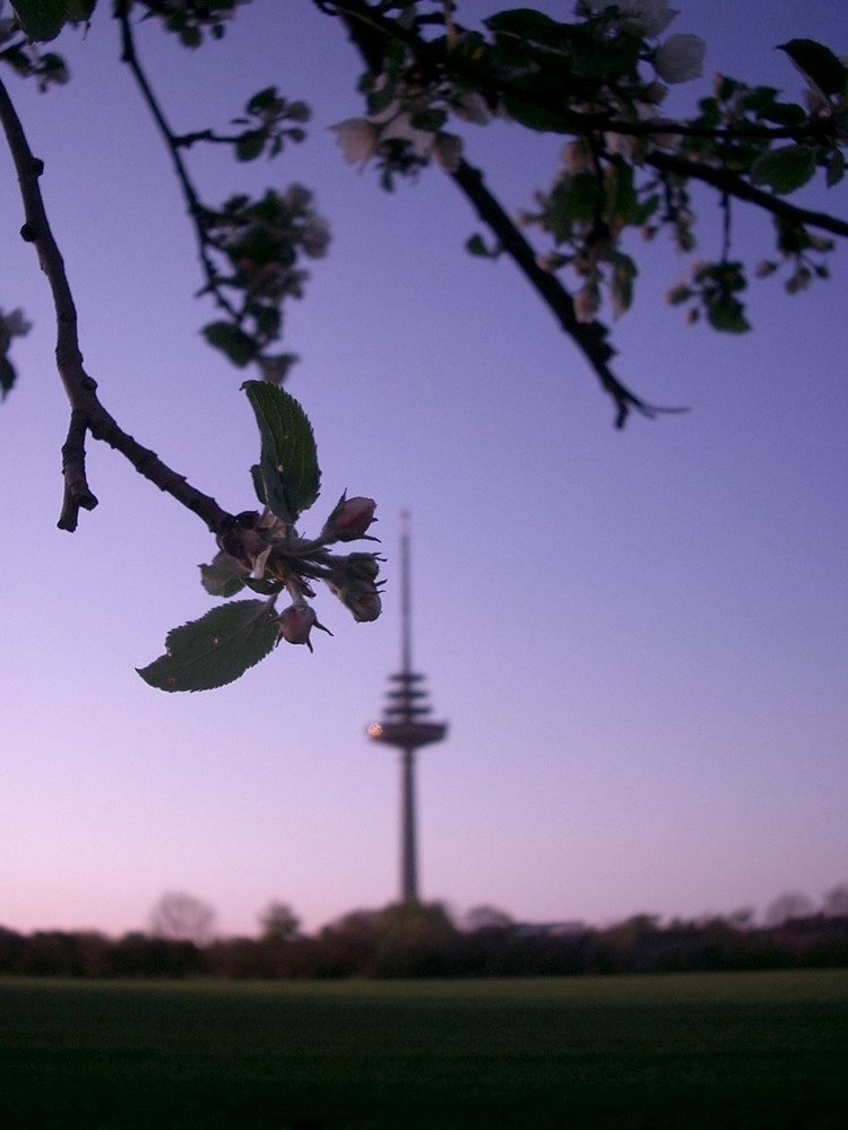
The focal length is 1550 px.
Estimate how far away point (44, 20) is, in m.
0.58
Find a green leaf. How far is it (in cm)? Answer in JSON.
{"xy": [285, 451], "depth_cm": 42.9}
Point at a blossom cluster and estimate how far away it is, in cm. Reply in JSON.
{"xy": [301, 564], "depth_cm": 43.0}
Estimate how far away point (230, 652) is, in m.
0.45
